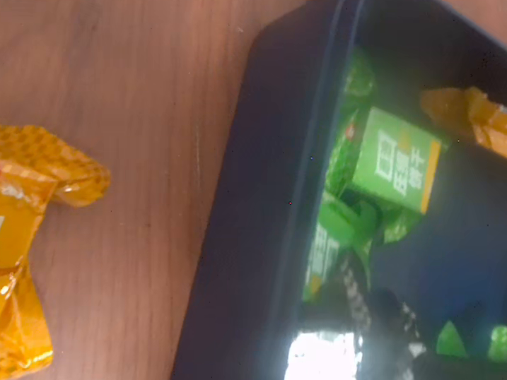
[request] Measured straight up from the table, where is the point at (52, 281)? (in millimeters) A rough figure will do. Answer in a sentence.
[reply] Measured up from the table, the point at (52, 281) is at 0 mm.
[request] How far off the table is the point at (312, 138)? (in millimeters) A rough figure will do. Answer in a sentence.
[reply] Relative to the table, the height of the point at (312, 138) is 45 mm.
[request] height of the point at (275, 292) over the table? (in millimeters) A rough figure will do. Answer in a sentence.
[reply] Measured up from the table, the point at (275, 292) is at 43 mm.
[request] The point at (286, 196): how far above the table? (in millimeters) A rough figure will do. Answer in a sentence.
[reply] The point at (286, 196) is 39 mm above the table.
